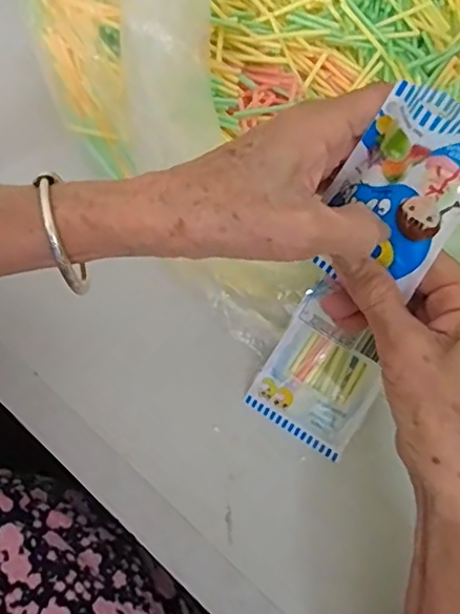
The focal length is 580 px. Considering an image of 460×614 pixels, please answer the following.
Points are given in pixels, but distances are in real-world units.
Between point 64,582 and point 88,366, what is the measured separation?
11.8cm

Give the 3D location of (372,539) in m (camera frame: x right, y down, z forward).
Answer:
(0.081, 0.132, 0.343)

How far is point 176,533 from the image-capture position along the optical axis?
342mm

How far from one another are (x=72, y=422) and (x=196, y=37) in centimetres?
24.9

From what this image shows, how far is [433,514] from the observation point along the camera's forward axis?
255mm

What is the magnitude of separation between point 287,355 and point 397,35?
263 mm

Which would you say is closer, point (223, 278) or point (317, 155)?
point (317, 155)

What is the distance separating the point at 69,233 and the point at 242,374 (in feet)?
0.500

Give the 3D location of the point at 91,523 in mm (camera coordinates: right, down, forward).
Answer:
(-88, 137, 393)

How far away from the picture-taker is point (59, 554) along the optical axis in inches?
13.66

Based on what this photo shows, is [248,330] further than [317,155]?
Yes

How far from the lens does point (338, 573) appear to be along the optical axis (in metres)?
0.337

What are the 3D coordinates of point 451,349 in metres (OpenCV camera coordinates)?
(0.095, 0.018, 0.250)

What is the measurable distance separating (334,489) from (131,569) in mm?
133

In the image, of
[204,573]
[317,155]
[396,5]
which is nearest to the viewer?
[317,155]

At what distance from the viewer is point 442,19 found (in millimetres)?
422

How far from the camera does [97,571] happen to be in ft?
1.163

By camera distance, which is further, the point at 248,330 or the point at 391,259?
the point at 248,330

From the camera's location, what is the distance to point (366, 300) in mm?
264

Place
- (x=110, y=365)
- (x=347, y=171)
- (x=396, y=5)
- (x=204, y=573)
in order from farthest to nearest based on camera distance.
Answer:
(x=396, y=5) → (x=110, y=365) → (x=204, y=573) → (x=347, y=171)

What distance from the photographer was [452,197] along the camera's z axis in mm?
250

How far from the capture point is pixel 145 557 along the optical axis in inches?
15.77

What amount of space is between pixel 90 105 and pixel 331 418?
26.0 cm
